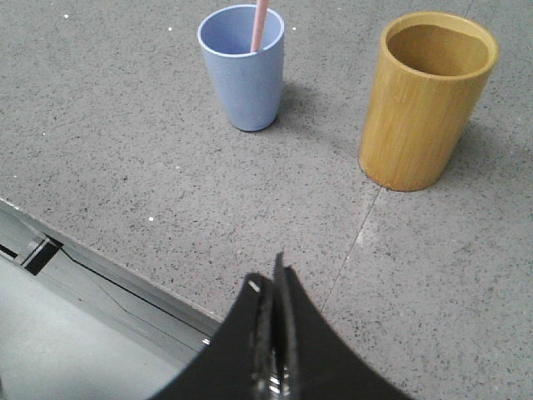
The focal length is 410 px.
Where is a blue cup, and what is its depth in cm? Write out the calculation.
Pixel: (242, 70)
Opposite edges: (212, 79), (283, 56)
Apparent size = √((283 − 212)² + (79 − 56)²) = 75 px
True size ≈ 6.9 cm
Depth = focal length × true size / apparent size = 410 × 6.9 / 75 = 37.7 cm
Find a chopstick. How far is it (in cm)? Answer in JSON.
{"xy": [259, 25], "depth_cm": 31.9}
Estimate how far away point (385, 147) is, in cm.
34.9
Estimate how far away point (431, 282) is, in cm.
33.1
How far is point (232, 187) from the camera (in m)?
0.400
